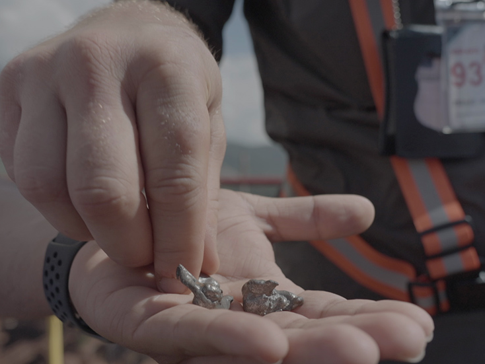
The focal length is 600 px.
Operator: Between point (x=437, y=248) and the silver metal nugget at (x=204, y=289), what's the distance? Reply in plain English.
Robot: It's about 0.187 metres.
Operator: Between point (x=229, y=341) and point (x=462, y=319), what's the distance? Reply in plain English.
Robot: It's about 0.254 metres.
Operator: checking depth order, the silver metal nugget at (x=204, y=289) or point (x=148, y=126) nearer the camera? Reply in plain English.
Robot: Point (x=148, y=126) sits closer.
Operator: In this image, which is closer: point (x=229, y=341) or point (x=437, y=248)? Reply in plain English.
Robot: Point (x=229, y=341) is the nearer one.
